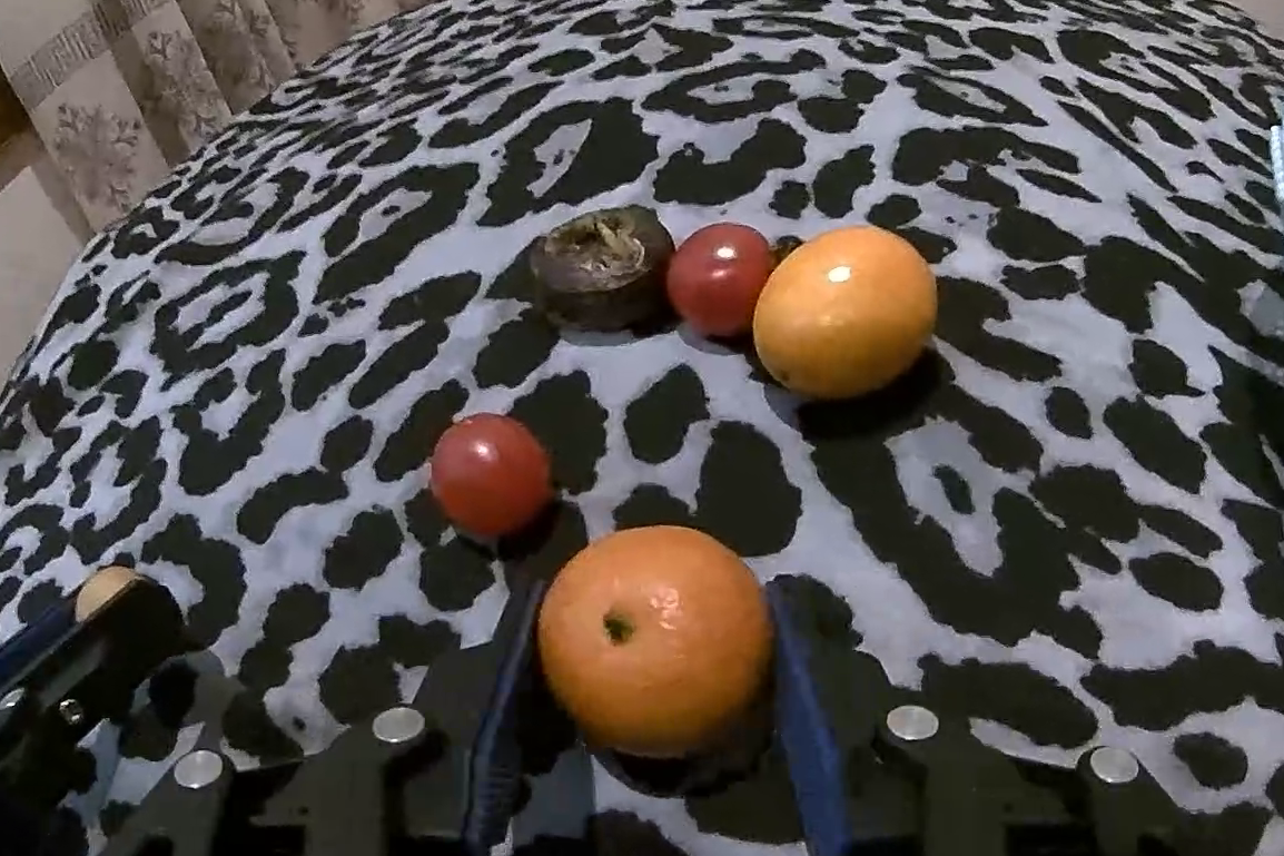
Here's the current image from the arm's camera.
Q1. Is the wrinkled dark fruit at 600,265 narrow enough for the jaws at an opening of 0.02 metres?
A1. nope

Q2. camera frame: the location of the tomato at 719,278 relative to the wrinkled dark fruit at 600,265, as left/right, up/down, forward/back distances? Give it in metres.
A2. 0.03 metres to the right, then 0.01 metres down, then 0.01 metres back

